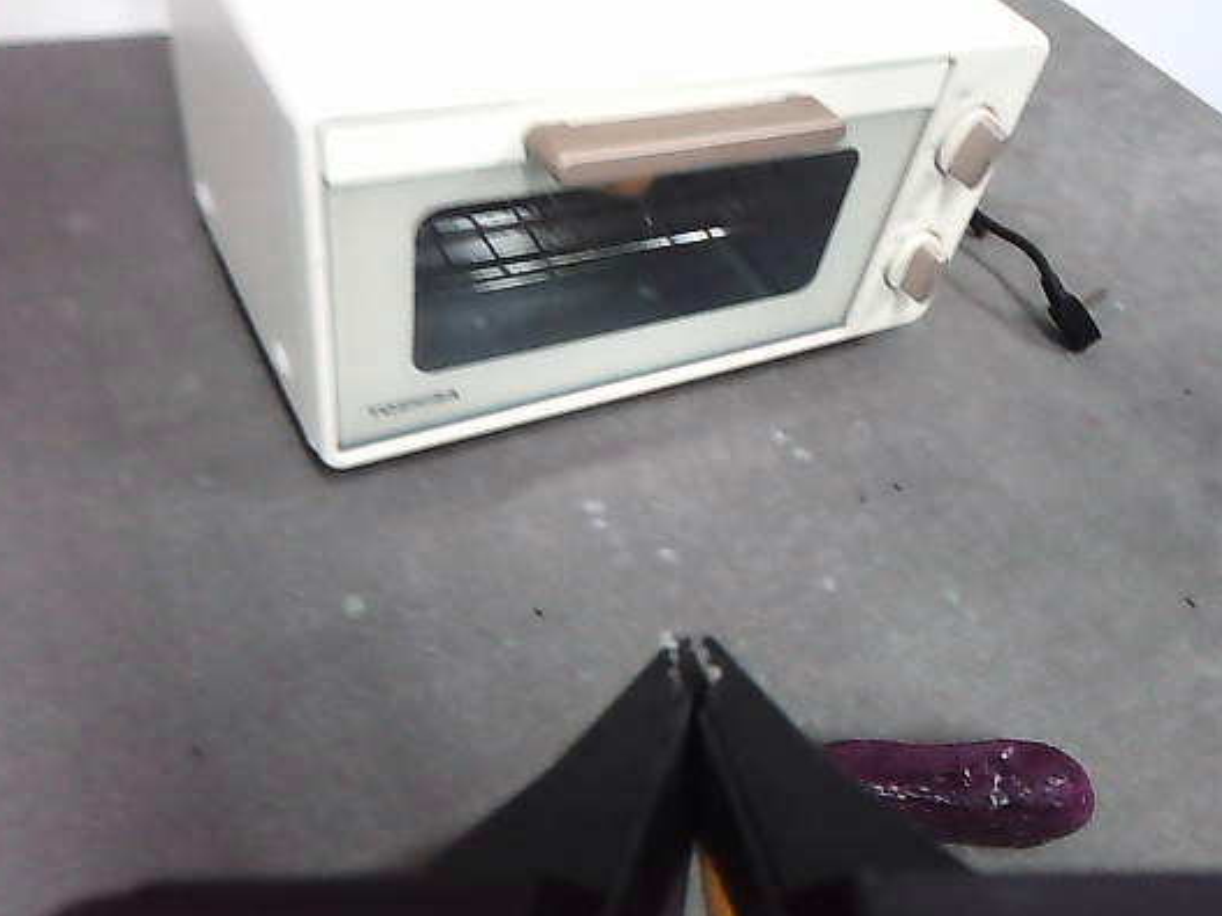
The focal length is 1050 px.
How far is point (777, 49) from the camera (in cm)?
44.2
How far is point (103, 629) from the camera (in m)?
0.427
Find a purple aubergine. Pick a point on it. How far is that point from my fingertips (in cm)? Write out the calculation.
Where the fingertips would meet: at (700, 713), depth: about 12.3 cm
Purple aubergine: at (977, 794), depth: about 42.1 cm
Ahead = object depth - fingertip depth = 42.1 - 12.3 = 29.8 cm
Right of the fingertips: about 11.3 cm
Down from the fingertips: about 10.3 cm
Distance = sqrt(ahead^2 + right^2 + down^2) = sqrt(29.8^2 + 11.3^2 + 10.3^2) = 33.5 cm
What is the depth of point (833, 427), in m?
0.598
